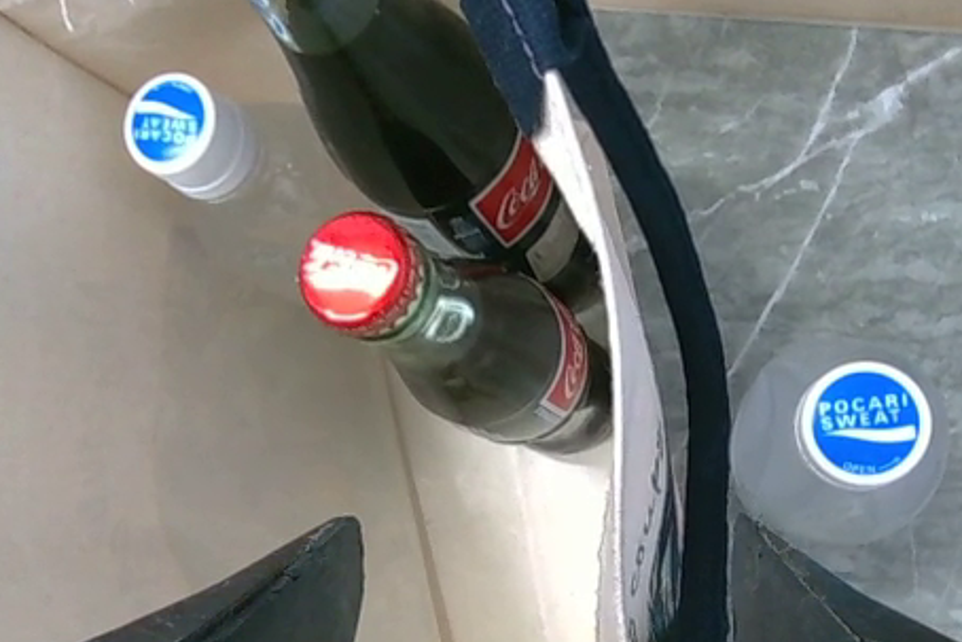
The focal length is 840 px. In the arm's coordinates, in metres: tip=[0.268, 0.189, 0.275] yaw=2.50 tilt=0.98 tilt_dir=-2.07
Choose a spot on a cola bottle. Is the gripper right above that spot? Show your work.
Cola bottle: pixel (492, 354)
Going straight down, the gripper lands at: (681, 524)
Offset right in the picture ≈ -0.036 m
Offset up in the picture ≈ 0.049 m
Picture right, in the arm's axes = (cos(yaw), sin(yaw)) = (cos(2.50), sin(2.50)) = (-0.801, 0.598)
Picture up, in the arm's axes = (-sin(yaw), cos(yaw)) = (-0.598, -0.801)
Move = offset right × picture right + offset up × picture up = -0.036 × (-0.801, 0.598) + 0.049 × (-0.598, -0.801) = (0.000, -0.061) m
Target = tip + move = (0.268, 0.189) + (0.000, -0.061) = (0.268, 0.128) m
Distance to move = √(0.000² + (-0.061)²) = 0.061 m
Lined up (within 0.02 m)? 0.061 ≥ 0.02, so no
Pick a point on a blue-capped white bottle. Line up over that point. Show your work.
Blue-capped white bottle: pixel (840, 446)
Going straight down, the gripper lands at: (681, 524)
Offset right in the picture ≈ 0.056 m
Offset up in the picture ≈ 0.020 m
Picture right, in the arm's axes = (cos(yaw), sin(yaw)) = (cos(2.50), sin(2.50)) = (-0.801, 0.598)
Picture up, in the arm's axes = (-sin(yaw), cos(yaw)) = (-0.598, -0.801)
Move = offset right × picture right + offset up × picture up = 0.056 × (-0.801, 0.598) + 0.020 × (-0.598, -0.801) = (-0.057, 0.017) m
Target = tip + move = (0.268, 0.189) + (-0.057, 0.017) = (0.211, 0.206) m
Distance to move = √((-0.057)² + 0.017²) = 0.059 m
Lined up already (within 0.02 m)? 0.059 ≥ 0.02, so no
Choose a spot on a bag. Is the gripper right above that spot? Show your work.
Bag: pixel (123, 424)
Going straight down, the gripper lands at: (681, 524)
Offset right in the picture ≈ -0.169 m
Offset up in the picture ≈ 0.034 m
Picture right, in the arm's axes = (cos(yaw), sin(yaw)) = (cos(2.50), sin(2.50)) = (-0.801, 0.598)
Picture up, in the arm's axes = (-sin(yaw), cos(yaw)) = (-0.598, -0.801)
Move = offset right × picture right + offset up × picture up = -0.169 × (-0.801, 0.598) + 0.034 × (-0.598, -0.801) = (0.115, -0.128) m
Target = tip + move = (0.268, 0.189) + (0.115, -0.128) = (0.383, 0.061) m
Distance to move = √(0.115² + (-0.128)²) = 0.172 m
Lined up (within 0.02 m)? 0.172 ≥ 0.02, so no
